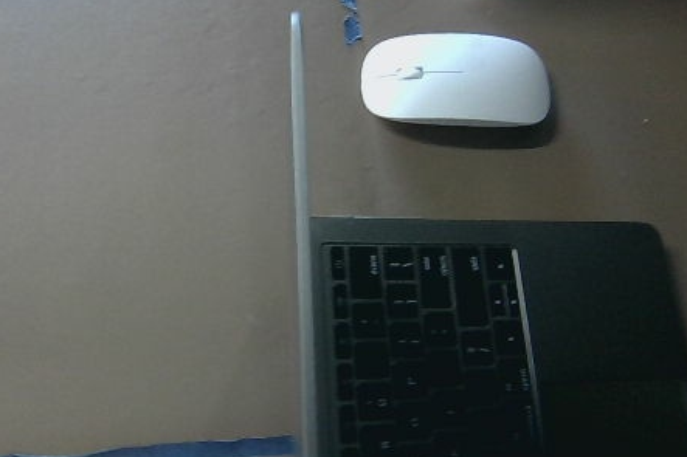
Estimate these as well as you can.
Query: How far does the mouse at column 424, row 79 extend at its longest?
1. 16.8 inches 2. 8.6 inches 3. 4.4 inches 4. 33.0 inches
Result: 3
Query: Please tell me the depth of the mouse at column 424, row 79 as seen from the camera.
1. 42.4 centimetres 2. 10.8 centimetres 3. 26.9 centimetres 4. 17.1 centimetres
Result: 1
